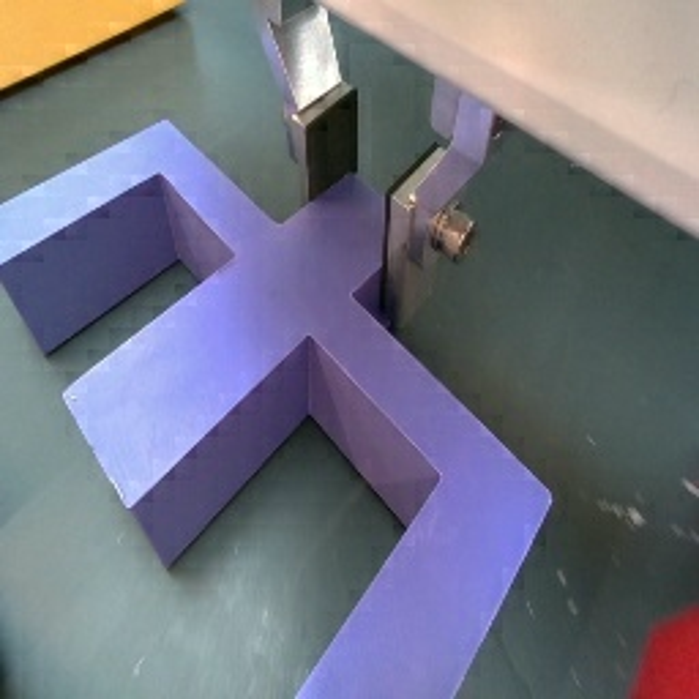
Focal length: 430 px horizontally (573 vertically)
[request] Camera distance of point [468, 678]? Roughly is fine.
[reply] In this image, the depth of point [468, 678] is roughly 11 centimeters.
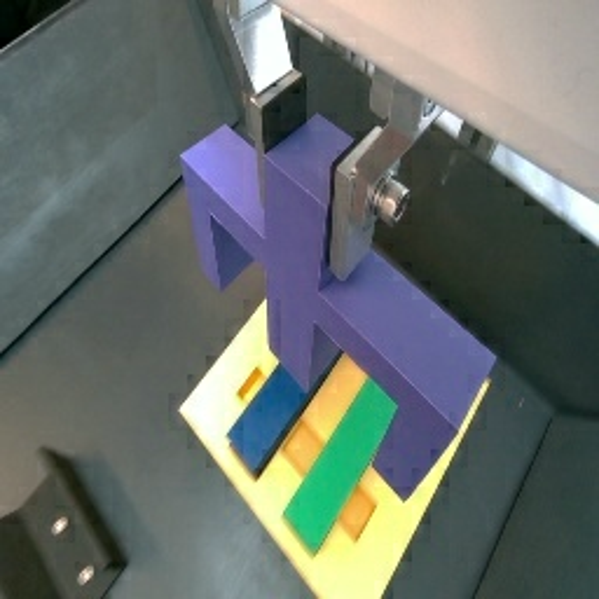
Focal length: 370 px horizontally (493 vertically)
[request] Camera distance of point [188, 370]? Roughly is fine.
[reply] In this image, the depth of point [188, 370] is roughly 45 centimeters.
